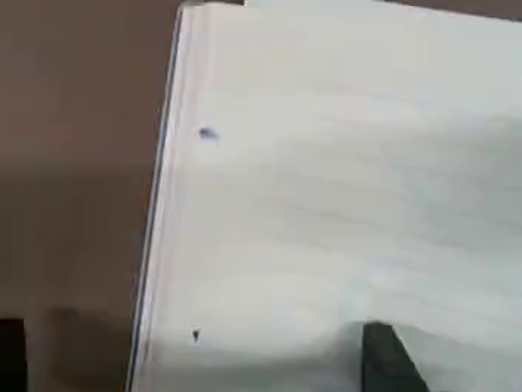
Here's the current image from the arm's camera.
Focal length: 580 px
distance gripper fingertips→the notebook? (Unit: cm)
8.1 cm
